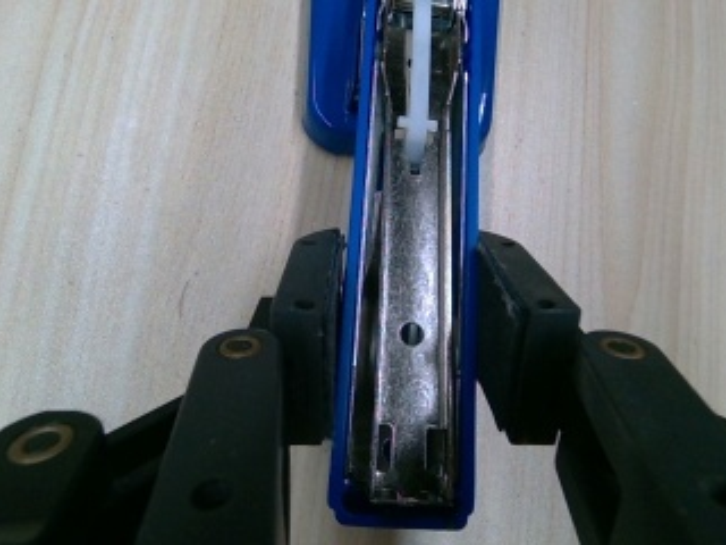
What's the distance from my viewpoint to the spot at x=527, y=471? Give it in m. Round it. 0.12
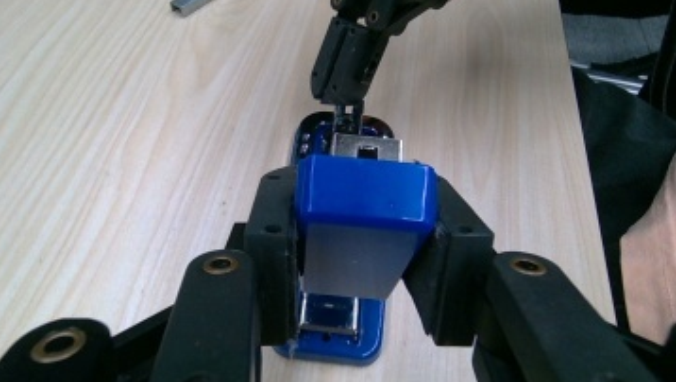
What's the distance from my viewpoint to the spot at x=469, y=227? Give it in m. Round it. 0.08
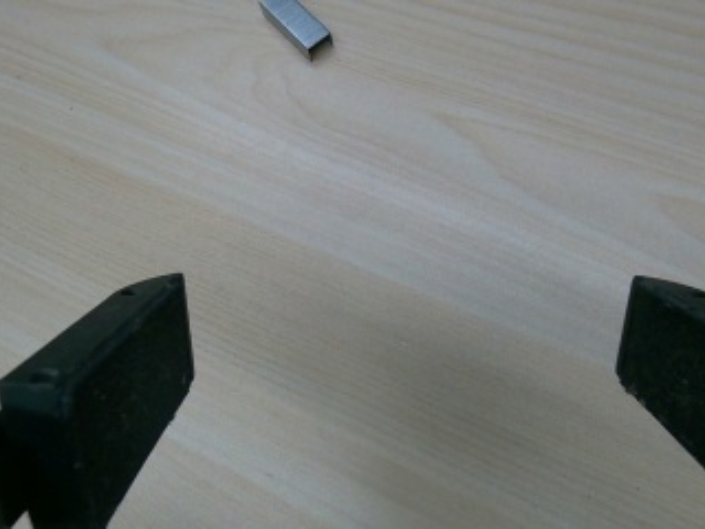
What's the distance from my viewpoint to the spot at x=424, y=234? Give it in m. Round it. 0.17
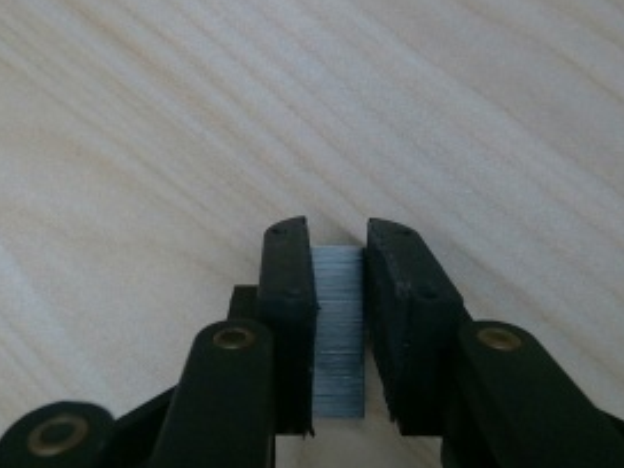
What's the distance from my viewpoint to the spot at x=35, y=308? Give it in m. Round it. 0.11
